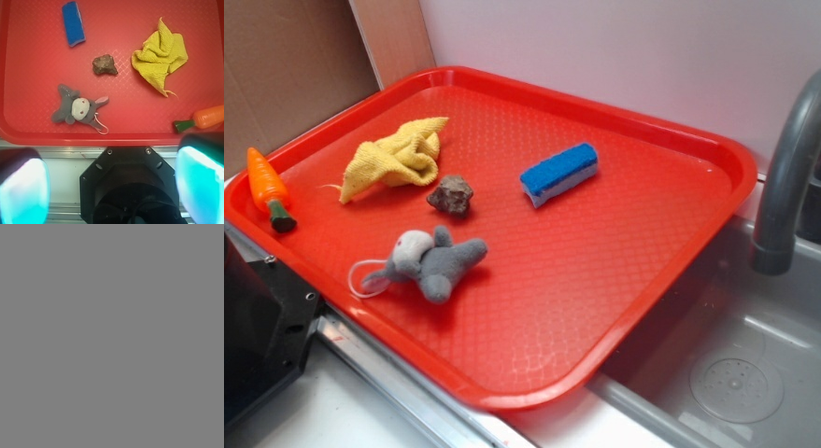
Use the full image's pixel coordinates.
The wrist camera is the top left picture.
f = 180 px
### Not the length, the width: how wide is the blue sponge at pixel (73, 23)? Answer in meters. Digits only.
0.031

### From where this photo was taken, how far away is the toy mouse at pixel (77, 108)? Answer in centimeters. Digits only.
27.9

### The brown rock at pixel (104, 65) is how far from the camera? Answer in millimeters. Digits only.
296

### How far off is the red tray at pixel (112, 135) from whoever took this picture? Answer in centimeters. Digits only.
29.5

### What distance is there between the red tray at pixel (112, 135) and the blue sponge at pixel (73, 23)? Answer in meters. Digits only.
0.206

